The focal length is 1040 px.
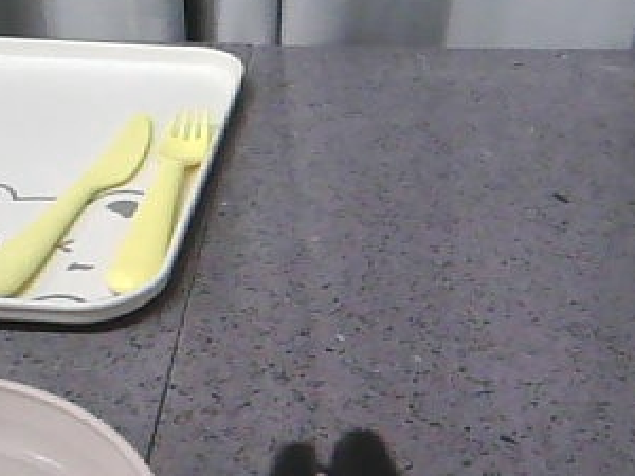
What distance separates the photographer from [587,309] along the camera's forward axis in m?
0.430

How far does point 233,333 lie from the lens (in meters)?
0.414

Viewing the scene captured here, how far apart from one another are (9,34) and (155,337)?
1.237 ft

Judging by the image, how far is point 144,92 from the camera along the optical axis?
1.959ft

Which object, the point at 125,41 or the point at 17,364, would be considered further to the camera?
the point at 125,41

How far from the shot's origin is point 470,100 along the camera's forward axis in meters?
0.604

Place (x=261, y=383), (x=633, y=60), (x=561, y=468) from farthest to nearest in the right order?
(x=633, y=60)
(x=261, y=383)
(x=561, y=468)

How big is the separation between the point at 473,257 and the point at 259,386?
0.127 metres

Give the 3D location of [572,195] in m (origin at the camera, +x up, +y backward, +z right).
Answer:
(0.021, -0.510, 0.125)

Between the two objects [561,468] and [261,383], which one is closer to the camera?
[561,468]

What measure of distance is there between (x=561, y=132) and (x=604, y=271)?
5.40 inches

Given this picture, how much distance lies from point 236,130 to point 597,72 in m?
0.232

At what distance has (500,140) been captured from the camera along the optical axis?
560 millimetres

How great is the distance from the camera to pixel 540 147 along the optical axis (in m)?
0.553

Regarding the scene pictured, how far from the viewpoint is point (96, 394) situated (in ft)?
1.262

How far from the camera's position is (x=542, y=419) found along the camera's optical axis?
0.374m

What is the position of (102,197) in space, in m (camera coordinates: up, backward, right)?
(0.019, -0.494, -0.102)

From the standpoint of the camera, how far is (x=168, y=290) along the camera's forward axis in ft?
1.441

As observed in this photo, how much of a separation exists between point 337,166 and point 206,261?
108mm

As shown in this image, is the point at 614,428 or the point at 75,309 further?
the point at 75,309

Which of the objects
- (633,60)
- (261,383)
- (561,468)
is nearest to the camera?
(561,468)

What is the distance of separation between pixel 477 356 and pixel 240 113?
0.239 meters

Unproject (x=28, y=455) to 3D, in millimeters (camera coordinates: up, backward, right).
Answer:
(-71, -341, -94)
